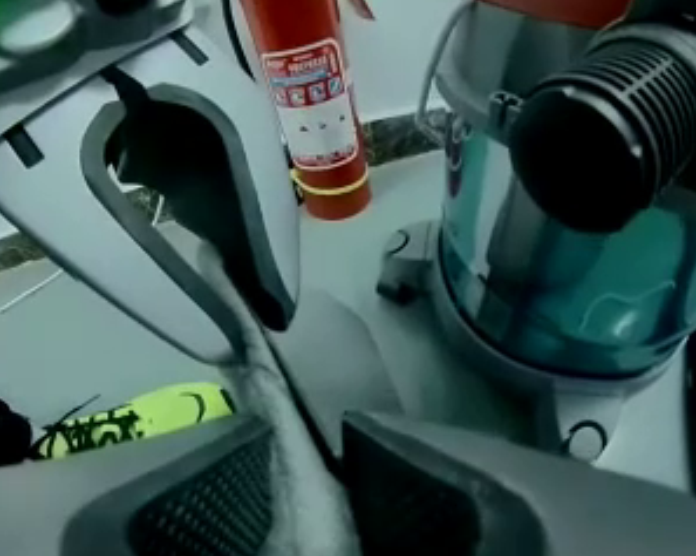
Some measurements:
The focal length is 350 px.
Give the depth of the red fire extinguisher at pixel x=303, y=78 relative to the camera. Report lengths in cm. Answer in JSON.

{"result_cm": 41.9}

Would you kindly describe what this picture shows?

A gripper's dark jaws are in the foreground, with a red fire extinguisher, a clear-tanked machine with a black hose fitting, and a bright yellow-green item with black markings on a pale surface beyond.

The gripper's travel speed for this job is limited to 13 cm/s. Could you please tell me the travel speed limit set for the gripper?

The travel speed limit is 13 cm/s.

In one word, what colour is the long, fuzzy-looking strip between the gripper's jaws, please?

Grey

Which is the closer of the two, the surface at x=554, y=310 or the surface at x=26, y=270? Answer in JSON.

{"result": "surface at x=554, y=310"}

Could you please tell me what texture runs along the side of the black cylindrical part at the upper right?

Ridged rings

